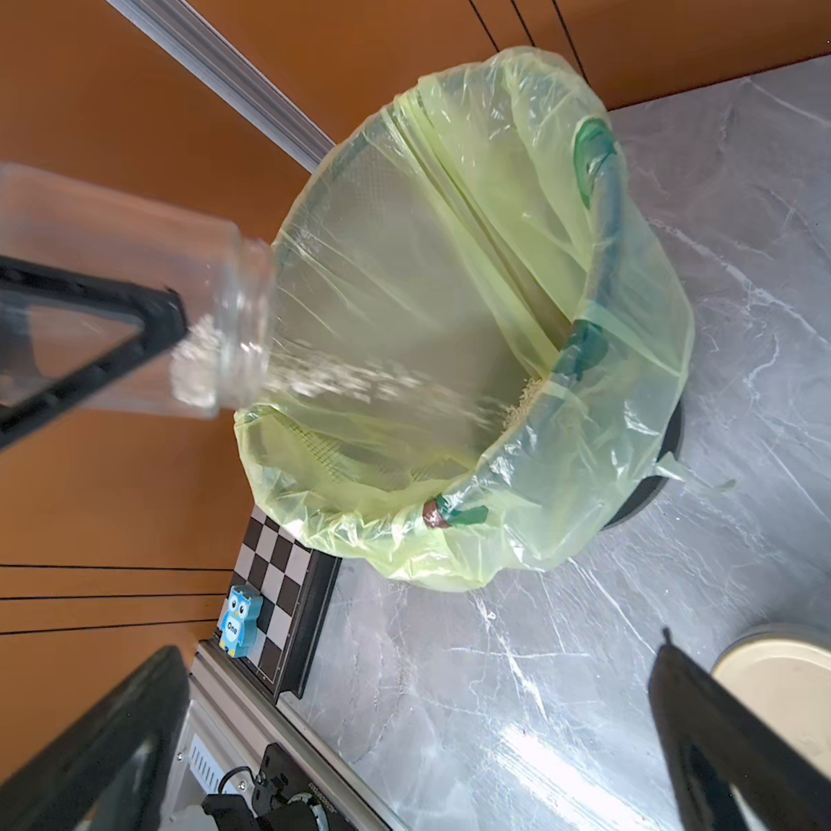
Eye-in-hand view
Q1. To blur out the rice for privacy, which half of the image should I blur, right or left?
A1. left

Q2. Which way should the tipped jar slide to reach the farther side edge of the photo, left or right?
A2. right

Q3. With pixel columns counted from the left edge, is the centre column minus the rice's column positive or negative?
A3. positive

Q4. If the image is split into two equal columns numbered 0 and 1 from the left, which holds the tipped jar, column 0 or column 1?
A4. column 0

